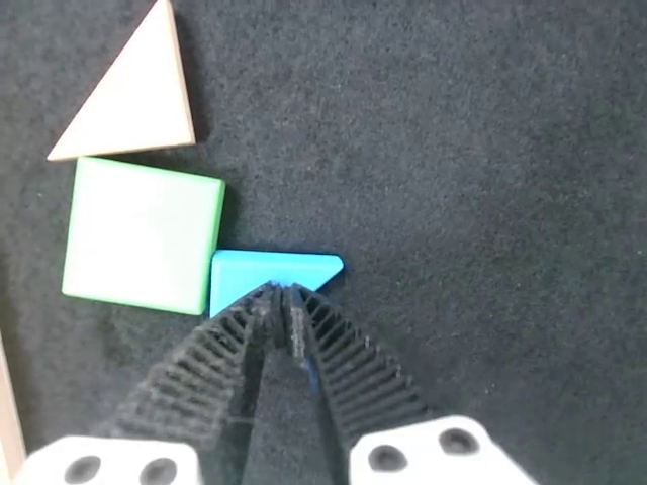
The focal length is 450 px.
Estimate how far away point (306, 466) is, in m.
0.14
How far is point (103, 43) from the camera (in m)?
0.12
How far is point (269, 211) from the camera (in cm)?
12.9
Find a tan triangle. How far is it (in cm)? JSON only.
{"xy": [130, 96], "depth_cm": 11.7}
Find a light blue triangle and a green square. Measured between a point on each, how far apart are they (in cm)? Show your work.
Light blue triangle: at (272, 274), depth ≈ 12.4 cm
Green square: at (141, 232), depth ≈ 11.8 cm
Gap in the image plane ≈ 3.5 cm
Depth gap = 12.4 - 11.8 = 0.6 cm
Straight-line distance = √(gap in the image plane² + depth gap²) = √(3.5² + 0.6²) = 3.6 cm
